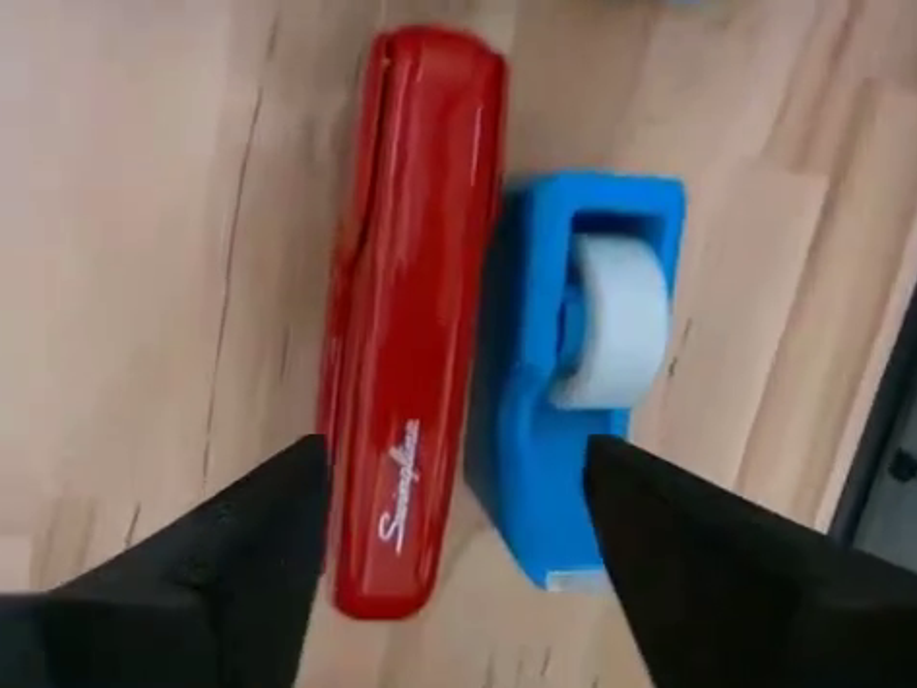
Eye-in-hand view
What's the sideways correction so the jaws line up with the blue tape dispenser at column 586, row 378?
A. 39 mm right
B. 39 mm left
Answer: A
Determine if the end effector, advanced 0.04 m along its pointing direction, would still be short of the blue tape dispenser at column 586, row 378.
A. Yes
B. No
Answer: A
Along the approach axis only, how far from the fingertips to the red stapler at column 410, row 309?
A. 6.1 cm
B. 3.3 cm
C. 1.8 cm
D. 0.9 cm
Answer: A
